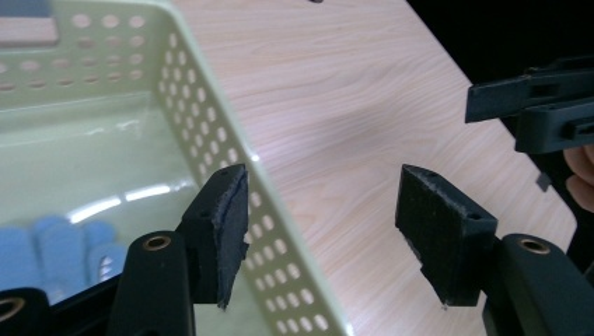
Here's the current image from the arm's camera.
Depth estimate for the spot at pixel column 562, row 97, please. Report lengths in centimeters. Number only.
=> 19.4
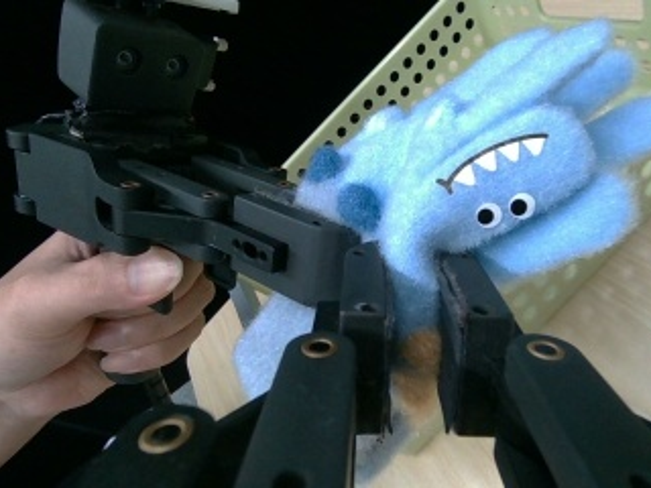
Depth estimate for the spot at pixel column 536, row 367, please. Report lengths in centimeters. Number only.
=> 5.5
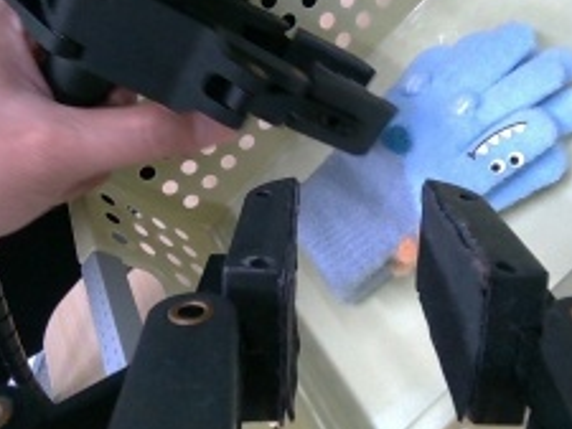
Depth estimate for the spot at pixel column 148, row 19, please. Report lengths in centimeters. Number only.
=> 15.7
